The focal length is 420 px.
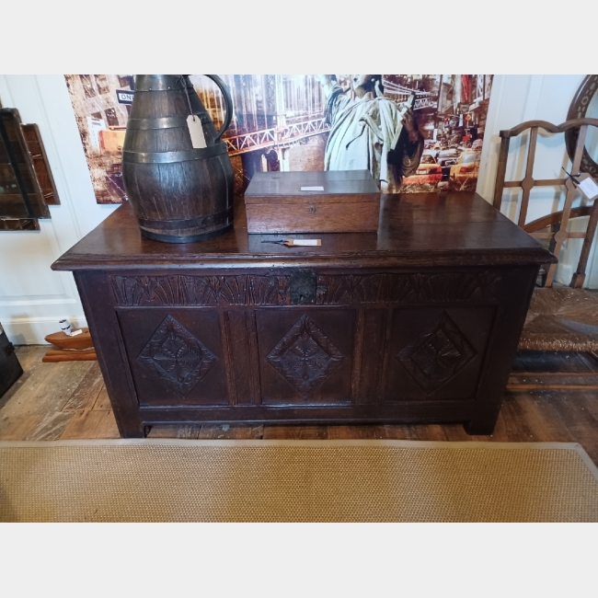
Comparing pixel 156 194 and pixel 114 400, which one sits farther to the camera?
pixel 114 400

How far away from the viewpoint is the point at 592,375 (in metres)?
1.87

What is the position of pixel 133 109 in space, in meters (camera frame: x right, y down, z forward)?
(-0.53, -0.60, 1.35)

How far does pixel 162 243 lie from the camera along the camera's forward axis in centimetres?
143

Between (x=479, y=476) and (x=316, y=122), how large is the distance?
1.51m

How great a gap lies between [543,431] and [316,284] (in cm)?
116

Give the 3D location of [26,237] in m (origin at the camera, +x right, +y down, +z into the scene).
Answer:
(-1.32, -0.30, 2.04)

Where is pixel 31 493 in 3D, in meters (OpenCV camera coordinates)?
(-0.96, 0.70, 1.52)

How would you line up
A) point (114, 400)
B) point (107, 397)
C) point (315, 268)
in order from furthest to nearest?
point (107, 397) → point (114, 400) → point (315, 268)

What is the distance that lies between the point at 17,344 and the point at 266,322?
1.66 meters

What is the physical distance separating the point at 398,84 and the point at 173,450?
1.71 m

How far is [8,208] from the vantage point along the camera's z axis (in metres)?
1.94

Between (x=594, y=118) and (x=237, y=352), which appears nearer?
(x=237, y=352)

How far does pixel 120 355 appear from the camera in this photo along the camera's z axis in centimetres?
153

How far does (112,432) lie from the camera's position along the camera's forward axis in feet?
5.79

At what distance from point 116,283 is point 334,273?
72cm

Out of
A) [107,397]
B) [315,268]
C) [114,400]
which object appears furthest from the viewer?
[107,397]

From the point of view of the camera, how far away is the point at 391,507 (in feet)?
4.77

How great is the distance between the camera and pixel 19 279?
2.14 metres

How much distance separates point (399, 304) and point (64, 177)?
1574 millimetres

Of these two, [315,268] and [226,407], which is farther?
[226,407]

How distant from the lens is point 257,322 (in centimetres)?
147

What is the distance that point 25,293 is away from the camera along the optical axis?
2.18 meters
